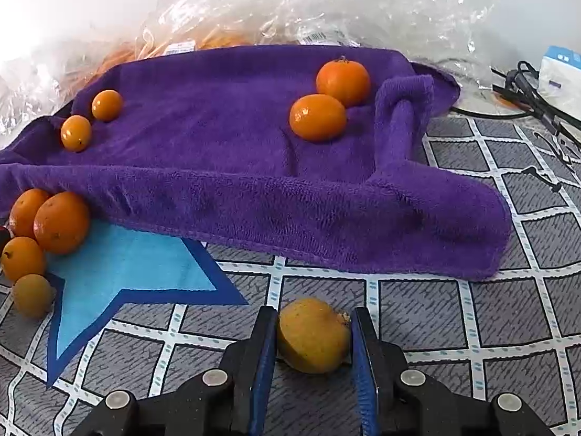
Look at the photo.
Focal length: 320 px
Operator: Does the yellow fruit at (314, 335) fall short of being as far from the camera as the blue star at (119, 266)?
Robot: yes
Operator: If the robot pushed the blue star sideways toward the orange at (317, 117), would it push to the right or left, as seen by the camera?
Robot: right
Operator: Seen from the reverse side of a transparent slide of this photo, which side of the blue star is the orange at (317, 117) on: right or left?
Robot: left
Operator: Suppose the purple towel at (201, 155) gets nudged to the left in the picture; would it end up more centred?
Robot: no
